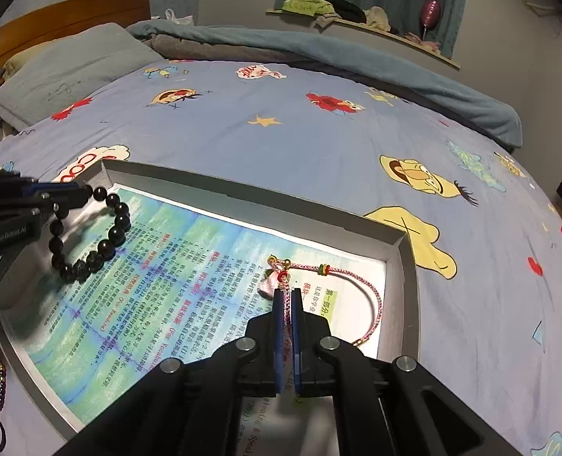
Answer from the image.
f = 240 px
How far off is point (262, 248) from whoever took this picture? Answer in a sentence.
Measured from the camera, point (262, 248) is 17.1 cm away.
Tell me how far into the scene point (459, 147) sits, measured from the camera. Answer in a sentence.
The range from the camera to point (459, 147) is 42.5 cm.
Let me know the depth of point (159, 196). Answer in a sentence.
Point (159, 196) sits 19.9 cm from the camera.
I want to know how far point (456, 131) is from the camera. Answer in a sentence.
Point (456, 131) appears at a camera distance of 53.8 cm.
